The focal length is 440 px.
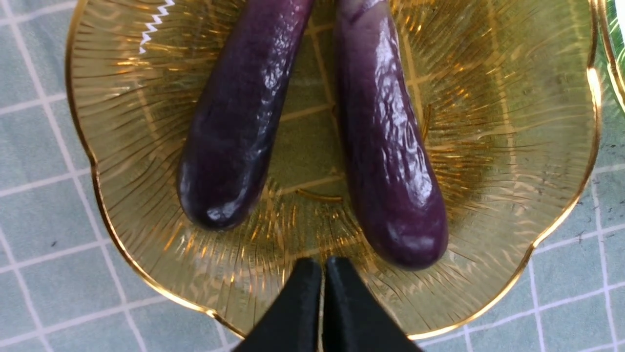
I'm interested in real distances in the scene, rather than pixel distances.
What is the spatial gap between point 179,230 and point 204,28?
4.10 inches

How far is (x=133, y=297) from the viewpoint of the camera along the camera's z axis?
0.250 metres

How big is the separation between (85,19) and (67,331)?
0.171 meters

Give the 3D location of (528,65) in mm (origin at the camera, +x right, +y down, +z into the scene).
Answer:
(112, -61, 233)

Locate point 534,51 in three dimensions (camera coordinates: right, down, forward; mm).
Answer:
(114, -67, 229)

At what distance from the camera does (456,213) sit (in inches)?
10.15

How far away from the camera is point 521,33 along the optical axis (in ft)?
0.752

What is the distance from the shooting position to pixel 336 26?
210 millimetres

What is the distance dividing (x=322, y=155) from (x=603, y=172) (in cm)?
17.0

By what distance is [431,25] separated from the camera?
0.235m

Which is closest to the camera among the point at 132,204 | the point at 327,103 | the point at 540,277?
the point at 132,204

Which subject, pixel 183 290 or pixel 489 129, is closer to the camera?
pixel 183 290

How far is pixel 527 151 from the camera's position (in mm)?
242

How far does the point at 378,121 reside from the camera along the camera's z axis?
0.205 m

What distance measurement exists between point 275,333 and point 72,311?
218 mm

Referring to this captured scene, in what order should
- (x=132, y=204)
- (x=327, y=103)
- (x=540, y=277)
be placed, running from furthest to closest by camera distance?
(x=540, y=277) → (x=327, y=103) → (x=132, y=204)

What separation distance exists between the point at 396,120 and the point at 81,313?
20.3cm

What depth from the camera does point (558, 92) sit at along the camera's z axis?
0.229 m

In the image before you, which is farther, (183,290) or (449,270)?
(449,270)

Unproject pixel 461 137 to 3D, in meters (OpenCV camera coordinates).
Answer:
(0.083, -0.025, 0.250)

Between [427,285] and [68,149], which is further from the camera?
[427,285]

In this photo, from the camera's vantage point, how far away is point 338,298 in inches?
3.65

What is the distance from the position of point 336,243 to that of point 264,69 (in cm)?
10.9
